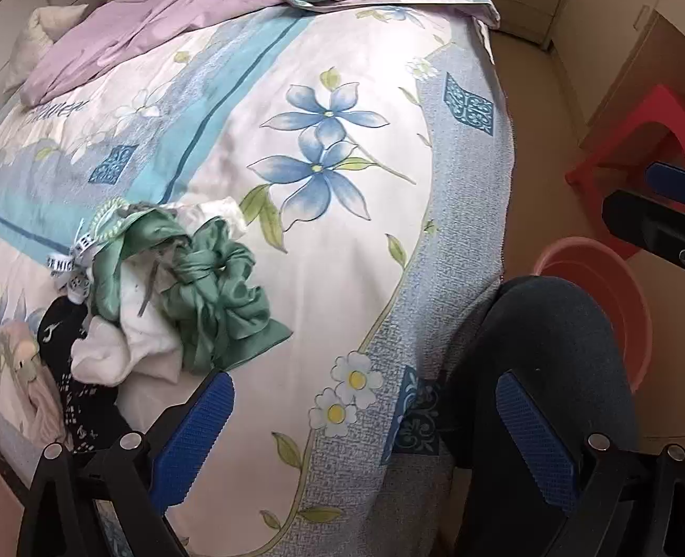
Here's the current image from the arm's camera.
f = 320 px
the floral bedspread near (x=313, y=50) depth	387 mm.
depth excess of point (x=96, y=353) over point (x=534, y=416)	89 mm.
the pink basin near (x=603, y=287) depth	431 mm.
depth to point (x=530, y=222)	739 mm.
